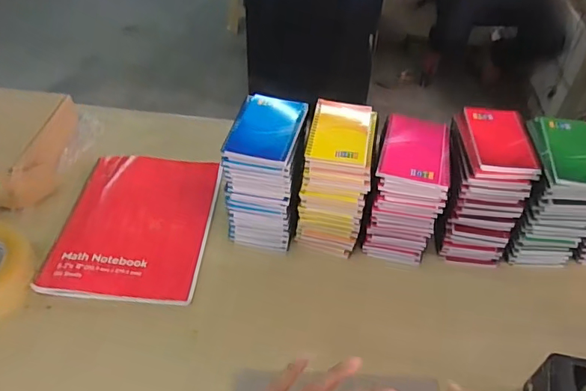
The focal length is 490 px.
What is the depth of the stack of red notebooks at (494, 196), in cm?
77.2
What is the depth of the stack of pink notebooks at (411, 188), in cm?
75.5
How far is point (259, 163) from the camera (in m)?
0.706
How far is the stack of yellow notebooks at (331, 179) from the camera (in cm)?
76.8
